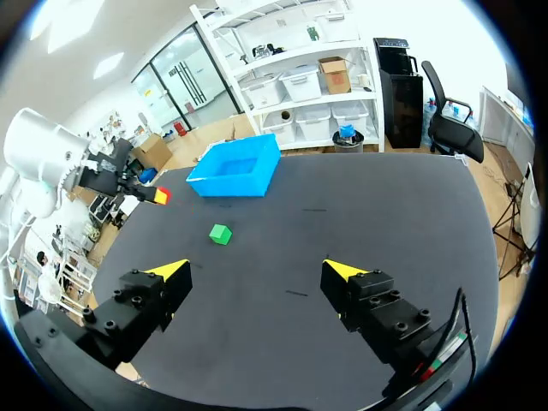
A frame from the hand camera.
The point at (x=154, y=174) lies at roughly 3028 mm from the camera.
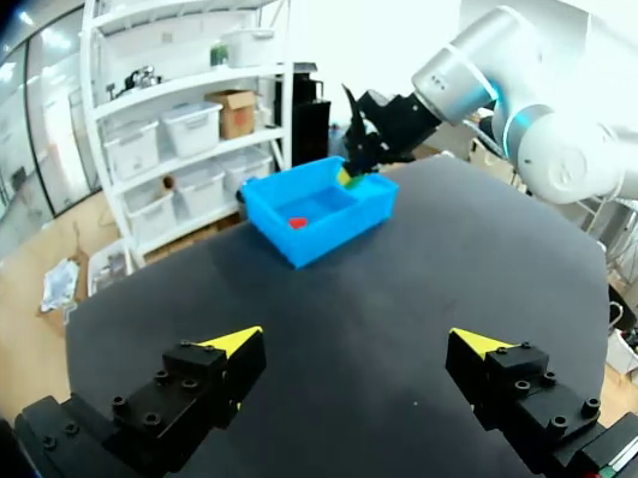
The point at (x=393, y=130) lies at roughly 308 mm from the camera.
